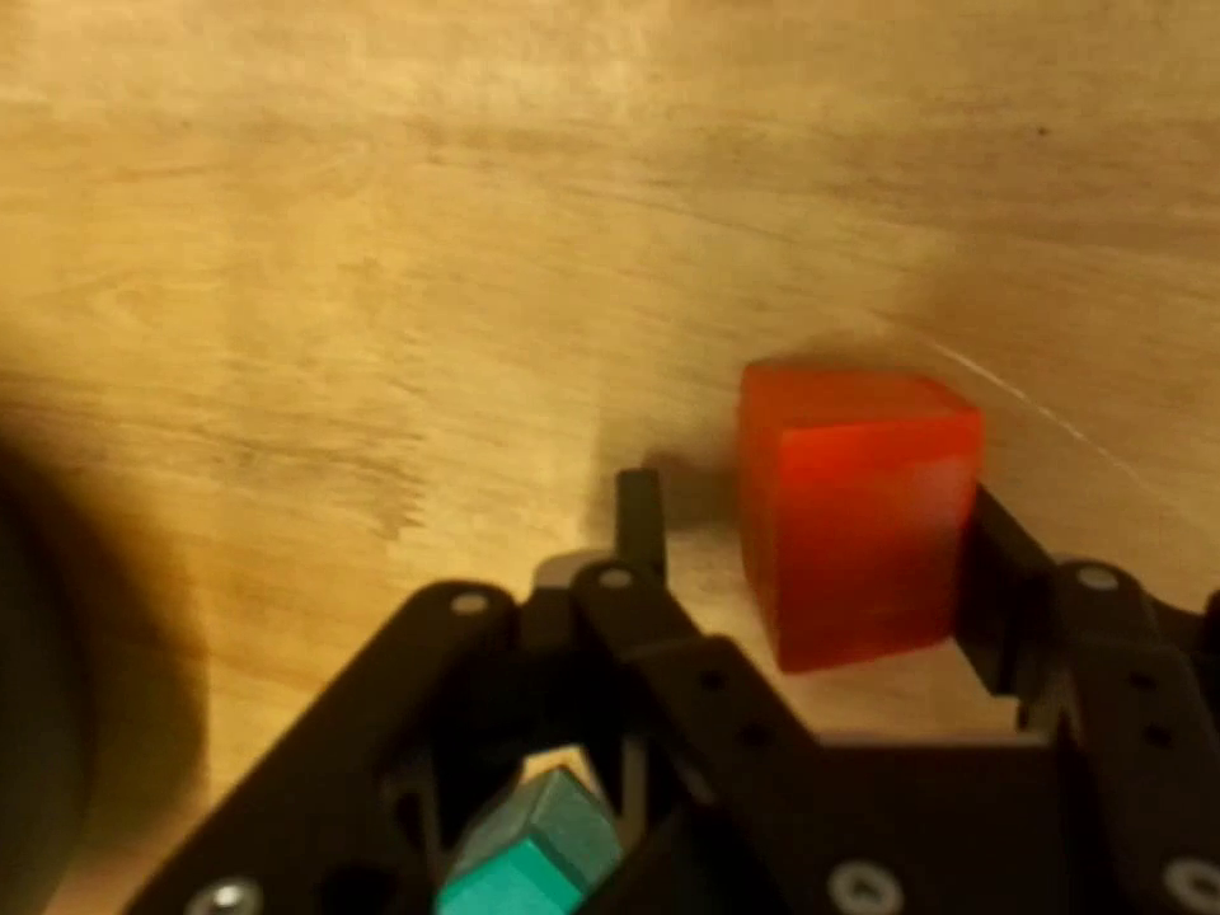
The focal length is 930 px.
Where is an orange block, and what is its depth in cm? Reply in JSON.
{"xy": [859, 440], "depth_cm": 13.6}
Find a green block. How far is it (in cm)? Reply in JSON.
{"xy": [536, 855], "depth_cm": 16.6}
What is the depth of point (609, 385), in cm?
17.4
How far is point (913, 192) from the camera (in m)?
0.152
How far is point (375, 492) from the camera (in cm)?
19.4
